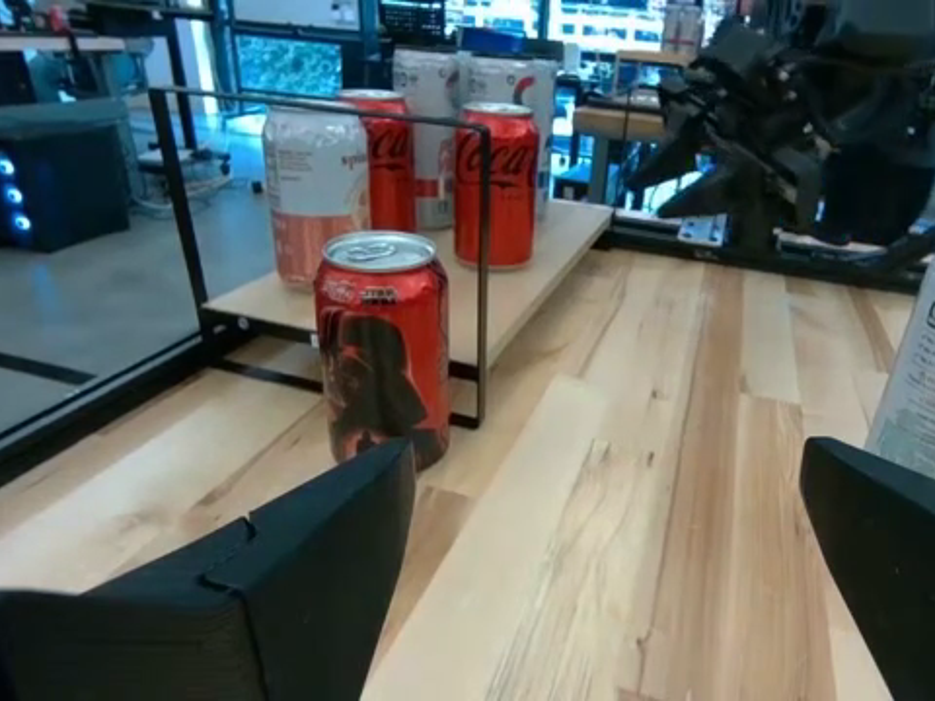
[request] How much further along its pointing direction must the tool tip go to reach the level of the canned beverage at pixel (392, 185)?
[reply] 16.2 in
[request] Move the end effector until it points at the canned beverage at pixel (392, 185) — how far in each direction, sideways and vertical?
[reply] Left: 5.4 in, up: 0.4 in
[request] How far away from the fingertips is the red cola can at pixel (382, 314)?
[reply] 7.7 in
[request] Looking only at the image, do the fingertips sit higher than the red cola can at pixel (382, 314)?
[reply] No
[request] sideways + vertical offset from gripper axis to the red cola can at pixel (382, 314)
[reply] Left: 3.4 in, down: 1.0 in
